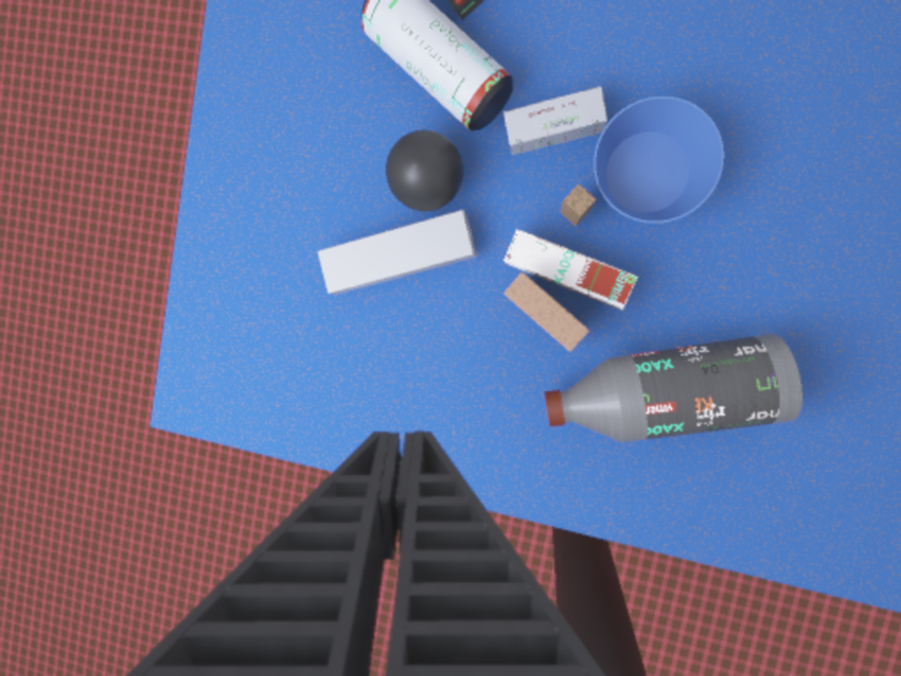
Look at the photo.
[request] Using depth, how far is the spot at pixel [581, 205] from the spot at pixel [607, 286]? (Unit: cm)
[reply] Approximately 6.8 cm
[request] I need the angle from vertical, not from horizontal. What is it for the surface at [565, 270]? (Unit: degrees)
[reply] Approximately 90°
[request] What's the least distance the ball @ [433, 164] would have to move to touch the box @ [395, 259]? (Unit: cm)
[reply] Approximately 0.6 cm
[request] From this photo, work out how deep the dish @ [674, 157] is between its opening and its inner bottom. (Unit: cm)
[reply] Approximately 4.0 cm
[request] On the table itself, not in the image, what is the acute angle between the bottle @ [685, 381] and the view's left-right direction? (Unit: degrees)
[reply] Approximately 10°
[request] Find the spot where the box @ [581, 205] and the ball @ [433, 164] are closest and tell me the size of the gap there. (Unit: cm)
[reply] Approximately 8.5 cm
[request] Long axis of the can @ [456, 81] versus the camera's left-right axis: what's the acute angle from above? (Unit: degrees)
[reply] Approximately 43°
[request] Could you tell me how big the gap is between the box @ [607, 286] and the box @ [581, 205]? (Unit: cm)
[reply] Approximately 2.5 cm
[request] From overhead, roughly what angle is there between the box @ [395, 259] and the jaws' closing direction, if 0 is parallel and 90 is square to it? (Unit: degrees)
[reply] Approximately 14°
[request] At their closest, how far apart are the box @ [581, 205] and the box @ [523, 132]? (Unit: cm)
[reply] Approximately 4.8 cm
